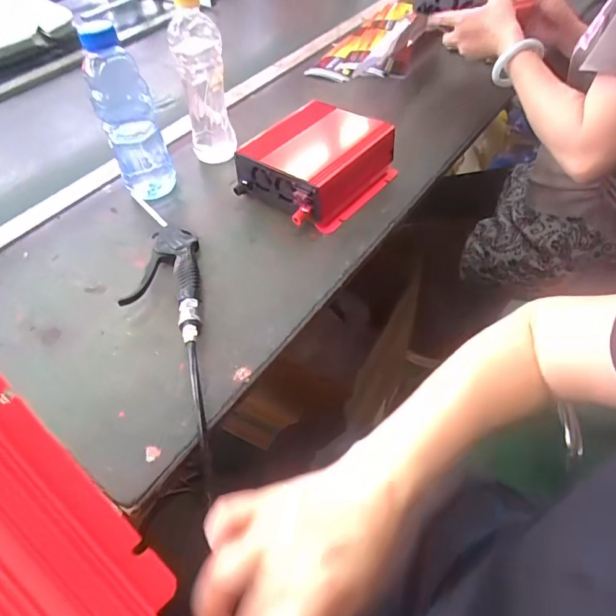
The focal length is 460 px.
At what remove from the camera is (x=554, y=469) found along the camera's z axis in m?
1.019

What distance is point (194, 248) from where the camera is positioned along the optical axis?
55.6cm

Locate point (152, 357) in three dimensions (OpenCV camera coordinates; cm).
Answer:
(-15.9, 5.0, 46.8)

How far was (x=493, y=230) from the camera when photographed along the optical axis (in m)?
0.826

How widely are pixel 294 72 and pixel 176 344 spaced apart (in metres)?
0.606

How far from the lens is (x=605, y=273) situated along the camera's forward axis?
720 mm

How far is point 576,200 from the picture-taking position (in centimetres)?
68.2

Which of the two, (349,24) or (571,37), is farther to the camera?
(349,24)

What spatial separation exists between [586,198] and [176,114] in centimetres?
67.1

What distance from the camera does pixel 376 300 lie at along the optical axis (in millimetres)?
1139

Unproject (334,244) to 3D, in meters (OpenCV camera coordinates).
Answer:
(0.033, -0.079, 0.571)

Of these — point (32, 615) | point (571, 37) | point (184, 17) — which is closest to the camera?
point (32, 615)

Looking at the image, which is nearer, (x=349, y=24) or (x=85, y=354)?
(x=85, y=354)

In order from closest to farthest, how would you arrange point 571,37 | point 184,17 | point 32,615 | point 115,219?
point 32,615 → point 184,17 → point 115,219 → point 571,37

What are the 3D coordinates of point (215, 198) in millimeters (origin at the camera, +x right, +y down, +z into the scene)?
(-127, -151, 631)

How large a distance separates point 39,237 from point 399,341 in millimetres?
879

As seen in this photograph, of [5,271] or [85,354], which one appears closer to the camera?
[85,354]

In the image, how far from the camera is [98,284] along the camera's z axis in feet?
1.736

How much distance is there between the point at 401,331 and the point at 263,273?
0.739 m

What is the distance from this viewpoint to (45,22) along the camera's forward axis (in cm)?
91.5

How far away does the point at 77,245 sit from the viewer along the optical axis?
0.590m

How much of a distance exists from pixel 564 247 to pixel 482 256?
0.138 meters

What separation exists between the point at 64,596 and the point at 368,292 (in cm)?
97.5
